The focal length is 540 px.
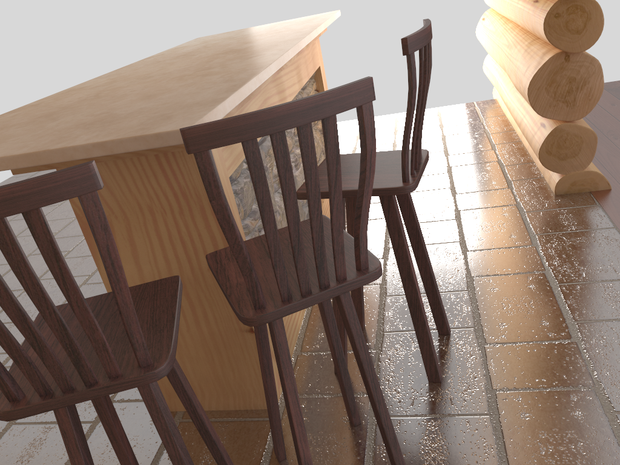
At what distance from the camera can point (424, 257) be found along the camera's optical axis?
2.20m

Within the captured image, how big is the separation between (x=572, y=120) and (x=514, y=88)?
1247mm

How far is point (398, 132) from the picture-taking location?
5.29 m

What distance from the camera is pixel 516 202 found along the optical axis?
11.2ft

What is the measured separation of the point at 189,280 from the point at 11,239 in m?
1.06

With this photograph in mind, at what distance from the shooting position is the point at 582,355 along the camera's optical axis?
211 centimetres

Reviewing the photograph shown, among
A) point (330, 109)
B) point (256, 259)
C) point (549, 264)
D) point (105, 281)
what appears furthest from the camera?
point (549, 264)

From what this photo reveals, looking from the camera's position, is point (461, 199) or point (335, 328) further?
point (461, 199)

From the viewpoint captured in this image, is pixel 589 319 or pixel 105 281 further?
pixel 589 319

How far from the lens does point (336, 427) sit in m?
2.02

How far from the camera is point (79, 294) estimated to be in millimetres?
1001

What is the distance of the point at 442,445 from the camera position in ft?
6.10

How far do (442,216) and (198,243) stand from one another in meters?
2.01

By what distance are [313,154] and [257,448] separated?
1.35 metres

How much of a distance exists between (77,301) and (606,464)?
5.35 ft

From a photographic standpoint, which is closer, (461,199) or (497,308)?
(497,308)

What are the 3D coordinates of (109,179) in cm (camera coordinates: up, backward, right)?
(18, -181, -68)

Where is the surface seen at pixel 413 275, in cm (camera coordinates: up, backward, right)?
(-16, -198, 38)

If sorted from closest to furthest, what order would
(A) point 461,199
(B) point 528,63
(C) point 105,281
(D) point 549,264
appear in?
(C) point 105,281 < (D) point 549,264 < (B) point 528,63 < (A) point 461,199

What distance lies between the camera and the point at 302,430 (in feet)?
4.81

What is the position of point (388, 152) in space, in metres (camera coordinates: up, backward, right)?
(0.31, -2.11, 0.31)

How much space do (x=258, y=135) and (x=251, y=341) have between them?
1178 millimetres

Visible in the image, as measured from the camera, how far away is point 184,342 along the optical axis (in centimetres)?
209
